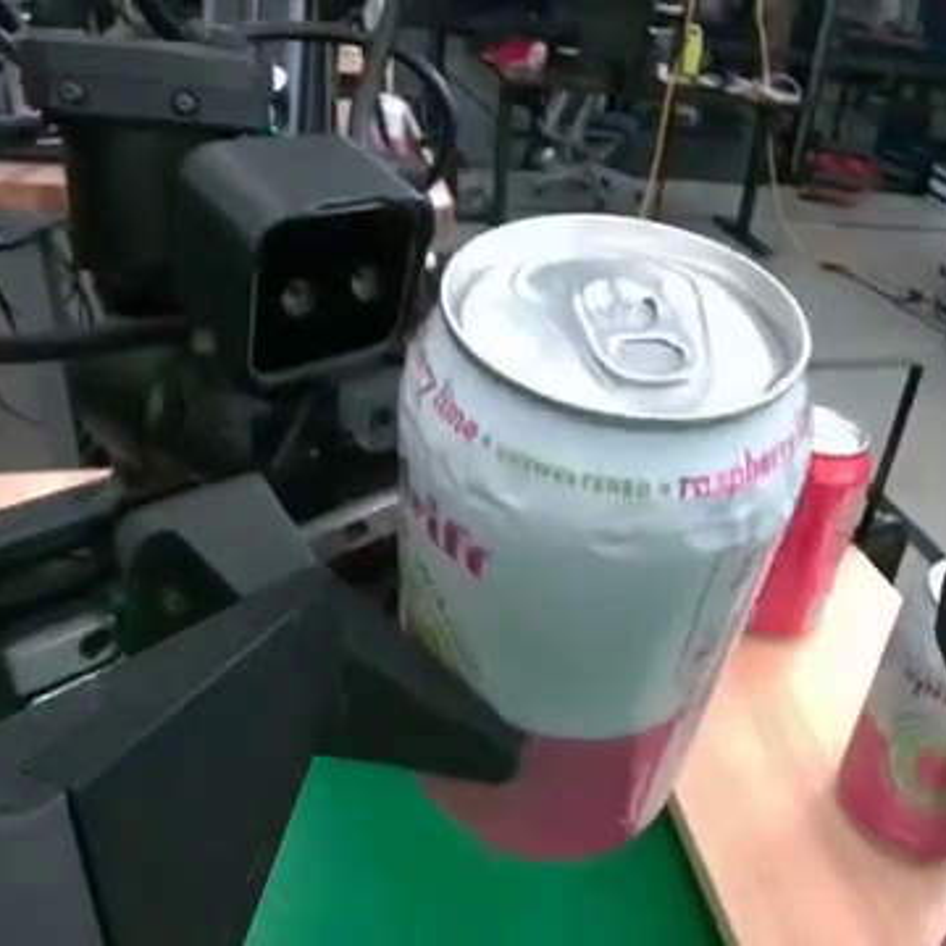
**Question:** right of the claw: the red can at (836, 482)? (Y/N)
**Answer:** Y

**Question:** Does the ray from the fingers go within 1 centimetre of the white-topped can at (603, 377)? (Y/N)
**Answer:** N

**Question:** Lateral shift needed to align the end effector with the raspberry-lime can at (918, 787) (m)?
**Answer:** 0.13 metres to the right

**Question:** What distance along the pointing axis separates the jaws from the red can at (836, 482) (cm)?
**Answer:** 30 centimetres

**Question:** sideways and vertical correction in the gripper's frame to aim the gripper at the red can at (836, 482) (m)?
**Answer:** 0.12 metres to the right, 0.10 metres down

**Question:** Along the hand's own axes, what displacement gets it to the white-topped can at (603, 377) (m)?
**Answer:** 0.01 metres to the left, 0.03 metres up, 0.02 metres forward

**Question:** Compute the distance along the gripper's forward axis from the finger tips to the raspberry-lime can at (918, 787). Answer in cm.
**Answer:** 18 centimetres

